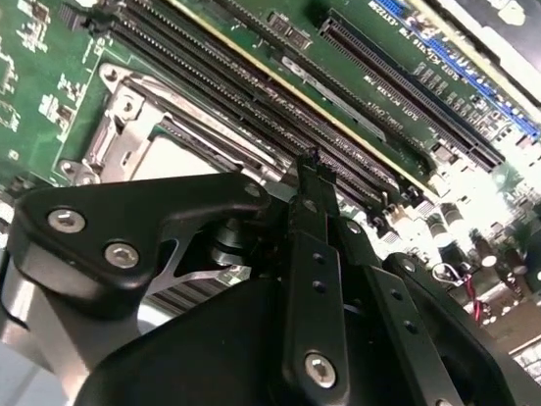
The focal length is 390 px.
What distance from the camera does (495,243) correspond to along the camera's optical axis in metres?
0.182

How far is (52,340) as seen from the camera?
0.070 meters

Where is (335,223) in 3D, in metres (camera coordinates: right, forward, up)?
(0.021, 0.122, -0.006)

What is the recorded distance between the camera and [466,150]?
0.486 feet

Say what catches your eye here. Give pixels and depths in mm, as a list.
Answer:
- socket [155,144]: 168 mm

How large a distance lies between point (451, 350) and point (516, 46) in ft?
0.231

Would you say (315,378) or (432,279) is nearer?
(315,378)

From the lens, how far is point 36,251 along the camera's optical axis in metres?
0.068

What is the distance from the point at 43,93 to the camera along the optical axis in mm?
169

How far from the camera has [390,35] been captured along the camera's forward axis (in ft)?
0.457

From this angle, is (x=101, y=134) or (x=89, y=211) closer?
(x=89, y=211)

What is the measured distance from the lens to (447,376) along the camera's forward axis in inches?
2.85

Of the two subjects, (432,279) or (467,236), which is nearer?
(432,279)

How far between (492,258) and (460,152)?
53 millimetres

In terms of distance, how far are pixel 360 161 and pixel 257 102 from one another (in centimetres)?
5.1

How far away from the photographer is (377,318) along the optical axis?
84mm

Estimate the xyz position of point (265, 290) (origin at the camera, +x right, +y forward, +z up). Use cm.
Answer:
(-0.1, 8.4, -1.9)
